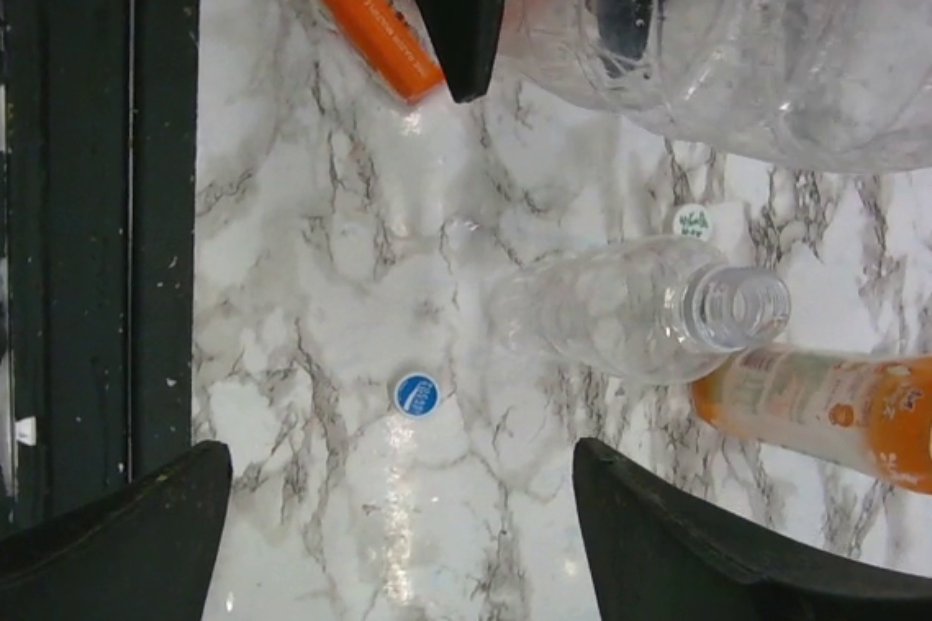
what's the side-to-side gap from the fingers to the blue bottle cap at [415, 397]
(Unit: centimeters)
That's 0.1 cm to the right.
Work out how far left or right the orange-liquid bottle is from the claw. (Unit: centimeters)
21.1 cm to the right, more or less.
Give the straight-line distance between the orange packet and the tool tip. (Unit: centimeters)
I estimate 30.2 cm.
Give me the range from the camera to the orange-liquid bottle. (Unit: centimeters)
About 29.9 cm from the camera.
